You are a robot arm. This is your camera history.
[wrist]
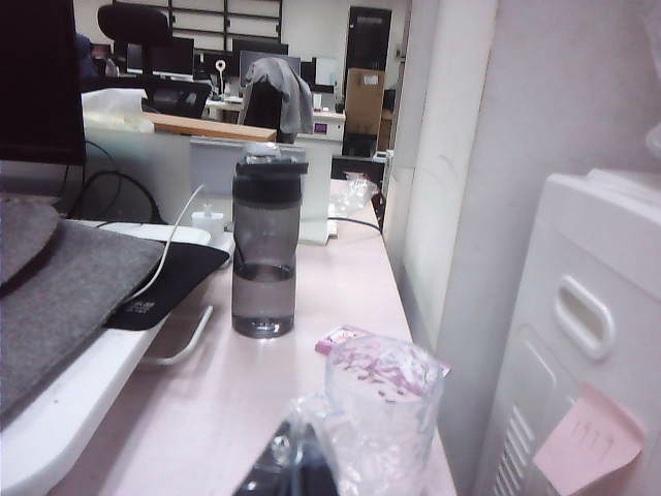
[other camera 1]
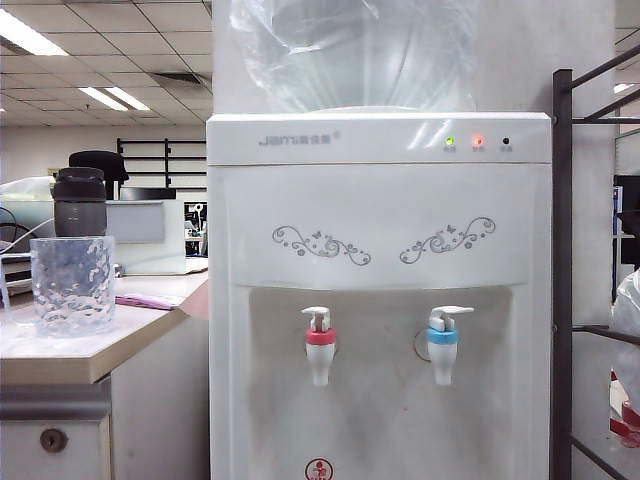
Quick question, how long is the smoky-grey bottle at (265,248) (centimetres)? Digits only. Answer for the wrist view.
21

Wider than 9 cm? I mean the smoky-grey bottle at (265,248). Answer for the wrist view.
No.

